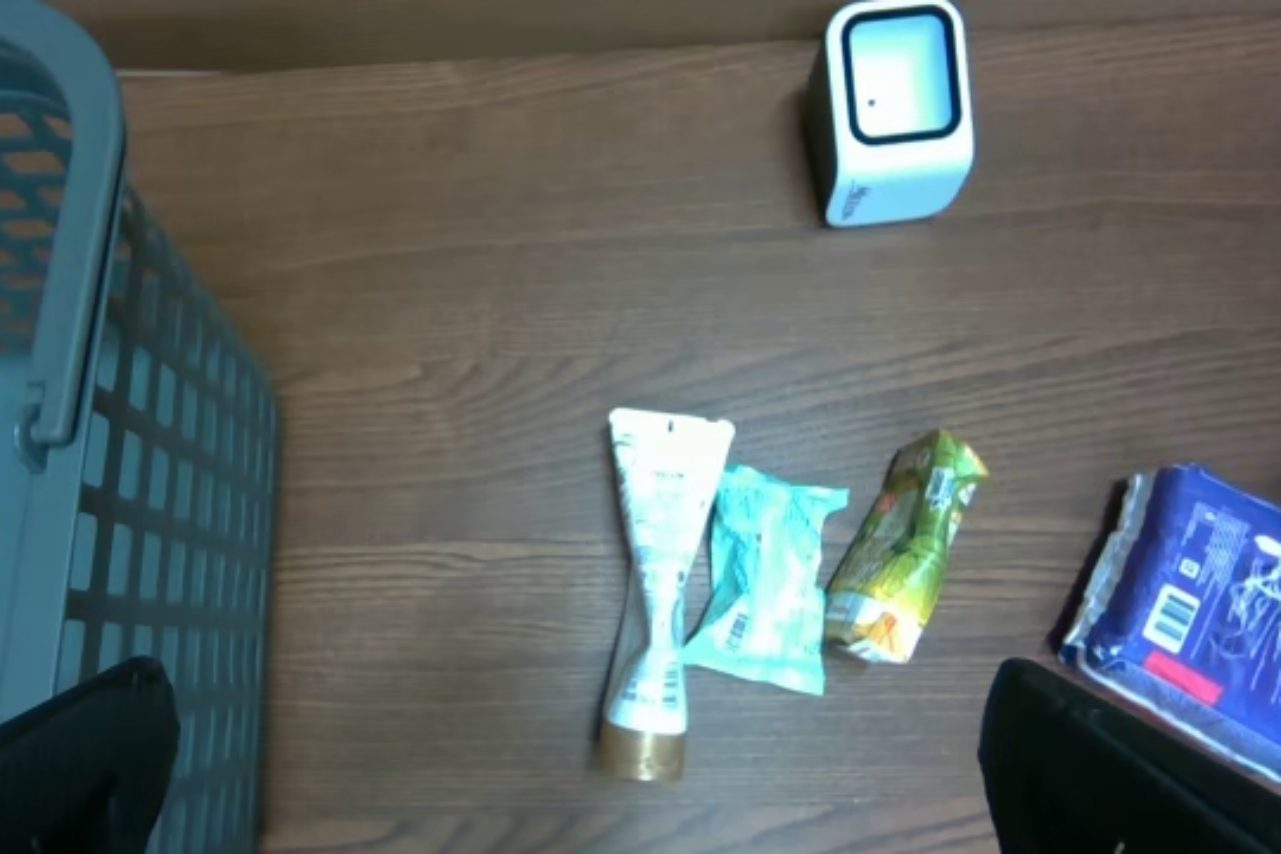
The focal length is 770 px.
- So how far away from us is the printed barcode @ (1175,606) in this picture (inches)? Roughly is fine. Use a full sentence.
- Along the camera's viewing axis, the printed barcode @ (1175,606) is 16 in out.
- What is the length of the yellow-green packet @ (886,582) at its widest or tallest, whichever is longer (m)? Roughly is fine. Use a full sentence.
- Measured end to end, the yellow-green packet @ (886,582) is approximately 0.14 m.
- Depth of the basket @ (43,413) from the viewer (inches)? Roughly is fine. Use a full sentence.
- From the viewpoint of this photo, the basket @ (43,413) is 9 in away.
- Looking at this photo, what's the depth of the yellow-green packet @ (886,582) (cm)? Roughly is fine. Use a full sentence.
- The range from the camera to the yellow-green packet @ (886,582) is 42 cm.
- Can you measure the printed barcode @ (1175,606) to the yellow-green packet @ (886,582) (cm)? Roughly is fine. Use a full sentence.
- Between the printed barcode @ (1175,606) and the yellow-green packet @ (886,582), the distance is 15 cm.
